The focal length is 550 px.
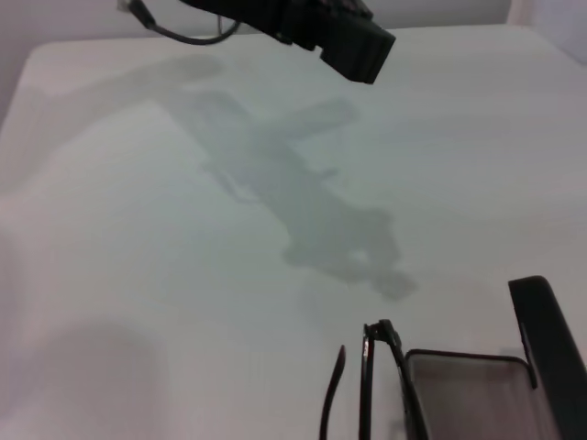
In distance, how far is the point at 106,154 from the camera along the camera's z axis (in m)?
0.45

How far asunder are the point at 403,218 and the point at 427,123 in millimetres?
143

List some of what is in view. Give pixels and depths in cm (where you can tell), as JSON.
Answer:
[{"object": "tray", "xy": [477, 395], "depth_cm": 27.3}, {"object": "glasses", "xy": [367, 392]}]

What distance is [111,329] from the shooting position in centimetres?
32.0

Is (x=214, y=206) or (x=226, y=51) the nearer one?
(x=214, y=206)

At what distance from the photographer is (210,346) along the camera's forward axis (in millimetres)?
315

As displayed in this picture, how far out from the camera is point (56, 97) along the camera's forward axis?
1.663ft

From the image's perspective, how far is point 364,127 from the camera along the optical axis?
1.653ft

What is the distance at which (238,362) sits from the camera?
309mm

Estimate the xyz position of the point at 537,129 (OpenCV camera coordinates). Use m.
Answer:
(0.219, -0.085, 0.515)

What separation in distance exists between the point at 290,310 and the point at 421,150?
21.4cm

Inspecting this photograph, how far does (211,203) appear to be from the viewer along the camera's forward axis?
1.345 feet

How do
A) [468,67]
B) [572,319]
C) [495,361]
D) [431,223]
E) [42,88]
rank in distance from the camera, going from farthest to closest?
1. [468,67]
2. [42,88]
3. [431,223]
4. [572,319]
5. [495,361]

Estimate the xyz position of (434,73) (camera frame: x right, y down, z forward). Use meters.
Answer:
(0.143, -0.158, 0.594)

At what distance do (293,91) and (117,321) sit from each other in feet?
1.01

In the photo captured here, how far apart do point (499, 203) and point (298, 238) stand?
0.16 metres

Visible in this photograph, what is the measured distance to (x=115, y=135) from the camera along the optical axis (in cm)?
46.9

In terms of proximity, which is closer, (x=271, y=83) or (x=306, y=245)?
(x=306, y=245)
